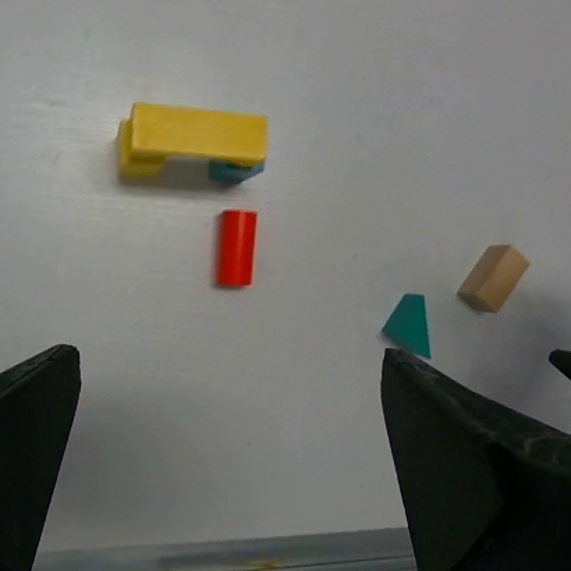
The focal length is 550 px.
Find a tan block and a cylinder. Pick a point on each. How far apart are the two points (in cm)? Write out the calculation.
Tan block: at (500, 268), depth ≈ 42.3 cm
Cylinder: at (237, 223), depth ≈ 36.3 cm
Offset across the image ≈ 20.5 cm
Depth offset = 42.3 − 36.3 = 6.0 cm
Distance = √(offset across the image² + depth offset²) = √(20.5² + 6.0²) = 21.4 cm
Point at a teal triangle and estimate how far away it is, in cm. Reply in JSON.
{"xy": [404, 327], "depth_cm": 40.4}
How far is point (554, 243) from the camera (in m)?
0.466
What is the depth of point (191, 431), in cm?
38.6
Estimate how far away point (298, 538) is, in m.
0.418
